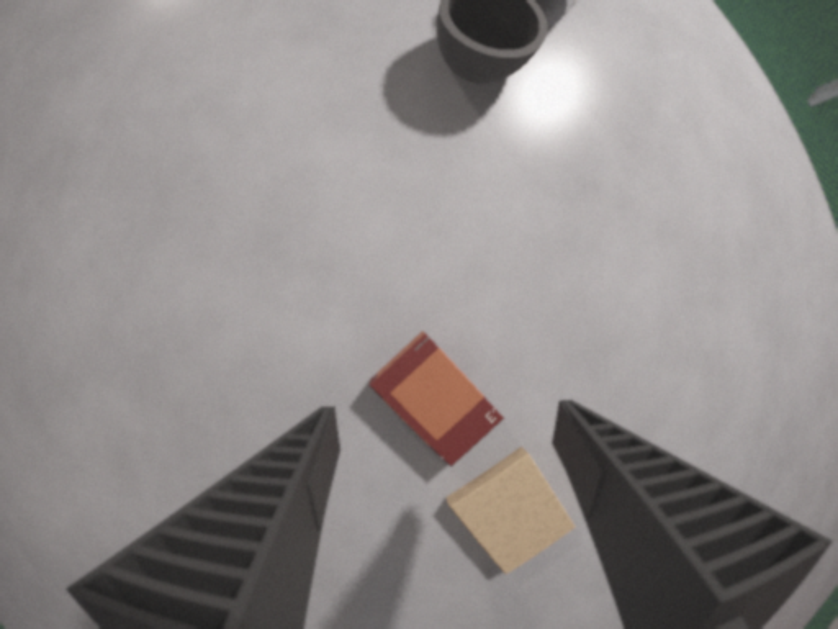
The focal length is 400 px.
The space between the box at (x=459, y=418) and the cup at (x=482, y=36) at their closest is 12.7 centimetres.
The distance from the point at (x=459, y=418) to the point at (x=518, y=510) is 6.4 centimetres.
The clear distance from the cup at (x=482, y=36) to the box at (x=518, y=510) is 18.6 centimetres.
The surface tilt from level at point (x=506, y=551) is 0 deg.
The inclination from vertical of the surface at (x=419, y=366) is 90 deg.
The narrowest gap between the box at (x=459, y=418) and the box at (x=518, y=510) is 2.0 centimetres.
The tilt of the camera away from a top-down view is 6 deg.
